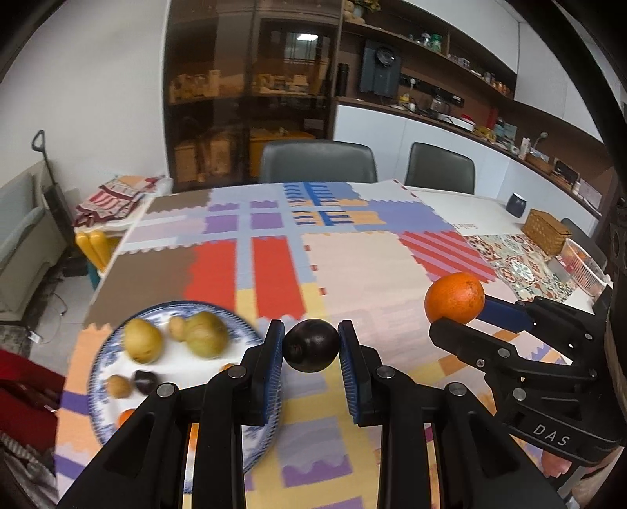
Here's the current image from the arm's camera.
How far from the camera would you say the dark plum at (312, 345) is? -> 10.4 centimeters
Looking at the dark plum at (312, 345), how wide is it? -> 2.8 centimeters
